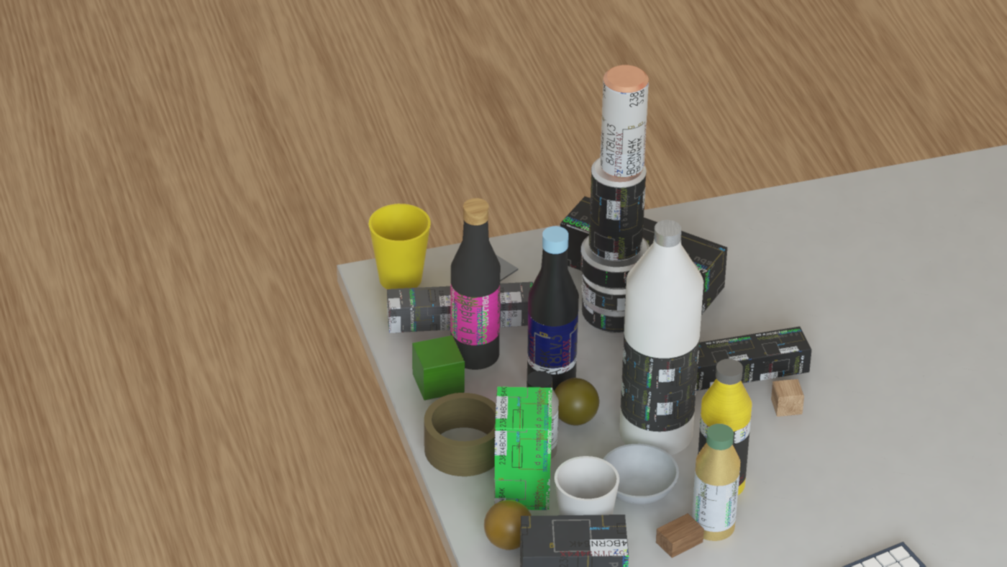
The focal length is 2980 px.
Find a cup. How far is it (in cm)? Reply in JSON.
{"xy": [586, 486], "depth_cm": 340.4}
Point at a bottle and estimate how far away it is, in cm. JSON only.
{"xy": [716, 484], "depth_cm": 336.0}
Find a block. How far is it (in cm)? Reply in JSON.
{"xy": [787, 397], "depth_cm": 356.2}
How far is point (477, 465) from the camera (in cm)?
348.8
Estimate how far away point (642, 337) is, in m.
3.416
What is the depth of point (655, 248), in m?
3.368
